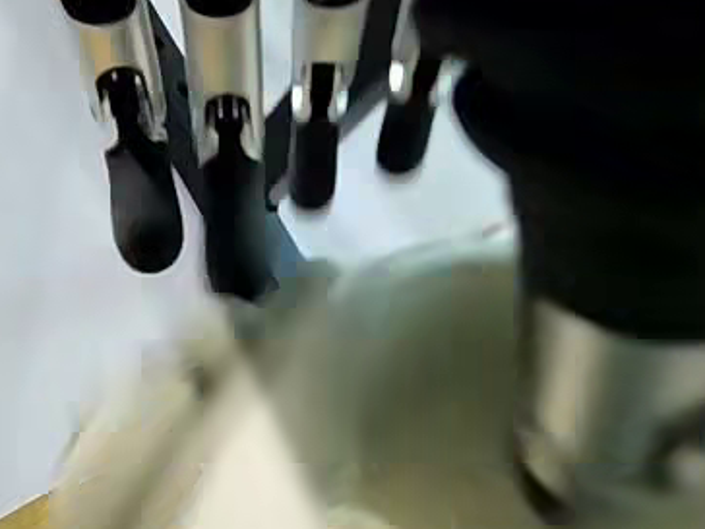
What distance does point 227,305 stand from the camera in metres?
0.11

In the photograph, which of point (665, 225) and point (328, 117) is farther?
point (328, 117)

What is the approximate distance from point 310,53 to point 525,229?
88 mm

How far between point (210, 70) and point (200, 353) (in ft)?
0.23

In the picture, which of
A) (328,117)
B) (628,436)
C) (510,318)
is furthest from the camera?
(328,117)

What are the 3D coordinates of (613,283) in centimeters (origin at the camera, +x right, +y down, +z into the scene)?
(2.8, 0.2, 6.6)

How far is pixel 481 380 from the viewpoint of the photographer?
0.368ft

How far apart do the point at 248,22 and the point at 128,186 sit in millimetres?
46

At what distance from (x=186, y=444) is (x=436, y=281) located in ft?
0.18

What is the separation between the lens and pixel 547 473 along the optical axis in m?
0.10

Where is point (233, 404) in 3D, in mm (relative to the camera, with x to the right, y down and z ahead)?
(-21, 25, 110)

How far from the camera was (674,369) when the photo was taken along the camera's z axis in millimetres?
74

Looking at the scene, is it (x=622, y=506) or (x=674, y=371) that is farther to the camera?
(x=622, y=506)

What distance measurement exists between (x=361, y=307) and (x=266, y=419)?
27 mm

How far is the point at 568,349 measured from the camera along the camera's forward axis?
0.08 metres

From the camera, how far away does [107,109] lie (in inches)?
5.24

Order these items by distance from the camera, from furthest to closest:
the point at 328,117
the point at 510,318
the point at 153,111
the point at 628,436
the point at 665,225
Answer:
the point at 328,117, the point at 153,111, the point at 510,318, the point at 628,436, the point at 665,225

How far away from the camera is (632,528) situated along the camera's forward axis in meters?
0.10

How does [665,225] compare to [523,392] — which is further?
[523,392]

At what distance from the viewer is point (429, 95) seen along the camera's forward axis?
15.6 centimetres

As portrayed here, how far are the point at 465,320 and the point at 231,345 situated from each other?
44 mm

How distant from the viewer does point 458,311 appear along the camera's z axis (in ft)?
0.38

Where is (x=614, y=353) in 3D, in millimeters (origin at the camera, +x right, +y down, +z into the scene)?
(31, 11, 74)
